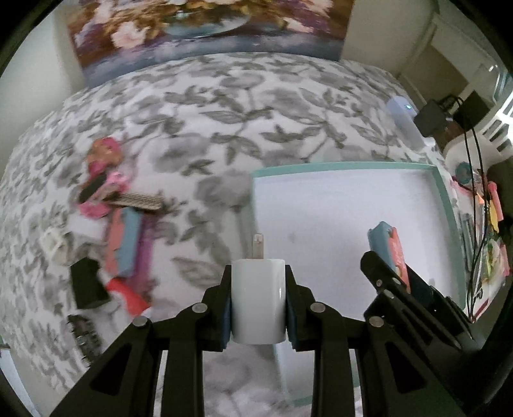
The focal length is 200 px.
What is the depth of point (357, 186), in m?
0.212
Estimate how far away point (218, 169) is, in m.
0.214
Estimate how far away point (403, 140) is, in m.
0.251
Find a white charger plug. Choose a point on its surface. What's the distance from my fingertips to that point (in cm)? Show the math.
Where the fingertips would meet: at (255, 271), depth ≈ 13.1 cm
White charger plug: at (258, 302), depth ≈ 8.8 cm
Forward = object depth - fingertip depth = 8.8 - 13.1 = -4.3 cm
Right of the fingertips ≈ 0.1 cm
Down from the fingertips ≈ 0.4 cm
Total distance = sqrt(forward^2 + right^2 + down^2) = sqrt((-4.3)^2 + 0.1^2 + 0.4^2) = 4.3 cm
